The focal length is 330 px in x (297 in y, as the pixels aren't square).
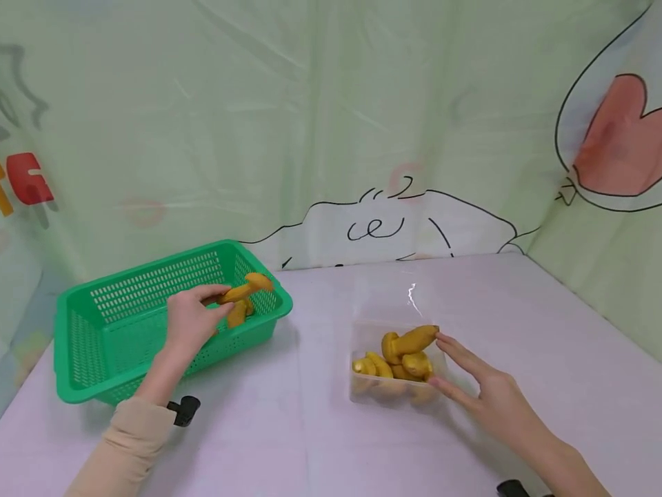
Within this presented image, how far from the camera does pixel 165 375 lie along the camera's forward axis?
34.4 centimetres

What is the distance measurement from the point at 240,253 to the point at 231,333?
0.772 ft

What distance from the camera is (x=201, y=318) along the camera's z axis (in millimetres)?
396

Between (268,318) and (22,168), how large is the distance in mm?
512

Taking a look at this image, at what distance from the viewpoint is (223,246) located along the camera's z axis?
2.166 ft

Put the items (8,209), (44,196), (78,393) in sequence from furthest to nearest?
(44,196) > (8,209) > (78,393)

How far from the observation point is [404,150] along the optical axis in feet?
1.906

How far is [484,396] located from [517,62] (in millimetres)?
512

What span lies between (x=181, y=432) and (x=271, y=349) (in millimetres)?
191

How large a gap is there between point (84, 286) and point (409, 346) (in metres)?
0.557

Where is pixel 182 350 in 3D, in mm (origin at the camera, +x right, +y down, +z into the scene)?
(-175, 134, 367)

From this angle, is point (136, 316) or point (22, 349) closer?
point (22, 349)

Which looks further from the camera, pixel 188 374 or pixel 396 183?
pixel 396 183

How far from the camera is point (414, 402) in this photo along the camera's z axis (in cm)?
49.1

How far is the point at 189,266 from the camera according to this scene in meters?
0.639

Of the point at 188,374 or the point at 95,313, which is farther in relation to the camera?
the point at 95,313

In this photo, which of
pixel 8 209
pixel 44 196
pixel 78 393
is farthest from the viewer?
pixel 44 196

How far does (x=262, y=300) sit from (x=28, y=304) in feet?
1.348

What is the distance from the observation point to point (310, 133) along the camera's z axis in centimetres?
54.3

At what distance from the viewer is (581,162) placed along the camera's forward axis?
70.1cm

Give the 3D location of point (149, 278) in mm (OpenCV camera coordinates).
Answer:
(-365, 68, 611)

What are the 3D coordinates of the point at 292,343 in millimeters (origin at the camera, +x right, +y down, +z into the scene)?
(-68, 184, 577)

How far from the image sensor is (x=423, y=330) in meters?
0.501
